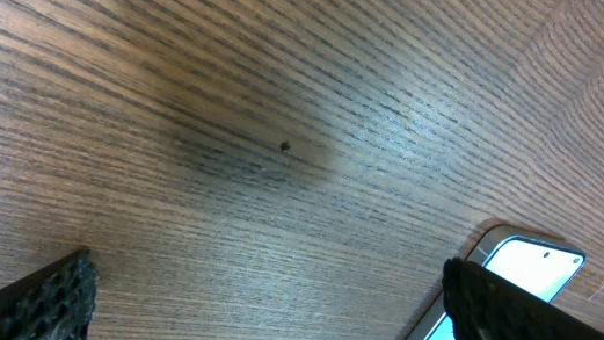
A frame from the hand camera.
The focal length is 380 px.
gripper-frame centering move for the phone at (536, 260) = 11.4 centimeters right, 4.5 centimeters down
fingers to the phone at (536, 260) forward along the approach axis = 5.3 centimeters
